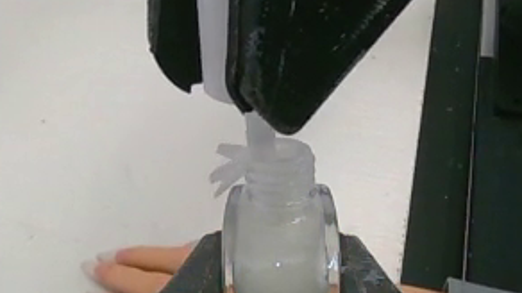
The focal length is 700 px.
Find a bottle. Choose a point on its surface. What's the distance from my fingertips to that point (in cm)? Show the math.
Where the fingertips would meet: pixel (283, 250), depth: about 14.9 cm
Bottle: pixel (281, 231), depth: about 12.1 cm
Ahead = object depth - fingertip depth = 12.1 - 14.9 = -2.8 cm
Right of the fingertips: about 0.0 cm
Down from the fingertips: about -0.7 cm
Distance = sqrt(ahead^2 + right^2 + down^2) = sqrt((-2.8)^2 + 0.0^2 + (-0.7)^2) = 2.9 cm
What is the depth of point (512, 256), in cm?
41.8
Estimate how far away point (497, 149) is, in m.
0.472
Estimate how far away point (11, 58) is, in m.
0.534
